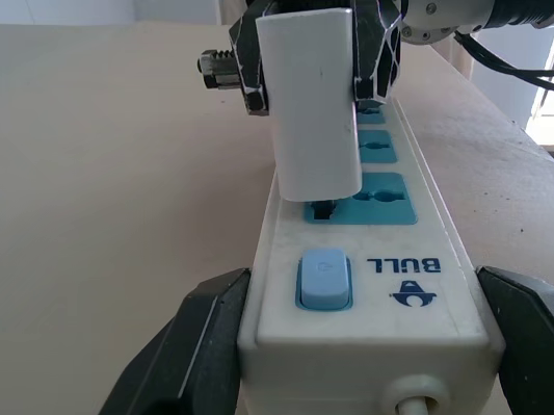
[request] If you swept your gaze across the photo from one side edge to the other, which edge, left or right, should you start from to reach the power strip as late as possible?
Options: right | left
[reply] left
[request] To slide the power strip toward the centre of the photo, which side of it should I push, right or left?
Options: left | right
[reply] right
